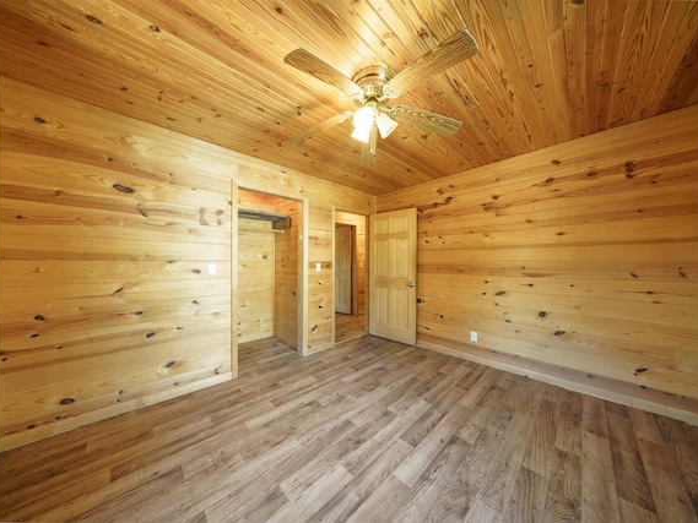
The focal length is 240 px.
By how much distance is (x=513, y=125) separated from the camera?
7.30ft

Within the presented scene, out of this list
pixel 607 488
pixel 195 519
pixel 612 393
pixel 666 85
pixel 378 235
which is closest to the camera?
pixel 195 519

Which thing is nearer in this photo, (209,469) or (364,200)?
(209,469)

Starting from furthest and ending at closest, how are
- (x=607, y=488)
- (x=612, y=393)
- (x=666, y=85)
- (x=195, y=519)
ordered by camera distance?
(x=612, y=393) → (x=666, y=85) → (x=607, y=488) → (x=195, y=519)

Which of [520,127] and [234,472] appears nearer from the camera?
[234,472]

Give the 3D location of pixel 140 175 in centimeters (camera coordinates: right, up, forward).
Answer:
(-182, 74, 202)

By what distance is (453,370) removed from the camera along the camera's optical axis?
2.87 m

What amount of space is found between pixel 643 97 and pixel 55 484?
4.62 metres

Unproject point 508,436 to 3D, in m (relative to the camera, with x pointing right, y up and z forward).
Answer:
(1.14, -1.27, 1.82)

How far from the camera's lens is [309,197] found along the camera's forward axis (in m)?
3.28

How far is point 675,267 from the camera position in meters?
2.11

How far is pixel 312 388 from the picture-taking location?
7.86 feet

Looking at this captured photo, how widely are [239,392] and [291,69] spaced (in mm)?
2684

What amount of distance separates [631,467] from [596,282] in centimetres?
148

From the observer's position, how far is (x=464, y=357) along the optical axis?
3196 millimetres

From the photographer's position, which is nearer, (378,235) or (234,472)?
(234,472)

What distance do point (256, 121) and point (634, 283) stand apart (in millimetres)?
3556

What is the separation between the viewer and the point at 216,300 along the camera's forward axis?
246 cm

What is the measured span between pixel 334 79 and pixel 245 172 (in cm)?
172

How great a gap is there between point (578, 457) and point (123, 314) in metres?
3.48

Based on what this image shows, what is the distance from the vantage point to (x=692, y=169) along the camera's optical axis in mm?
2064

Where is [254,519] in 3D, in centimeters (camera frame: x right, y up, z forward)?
(-47, -128, 118)

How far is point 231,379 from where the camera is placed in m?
2.52
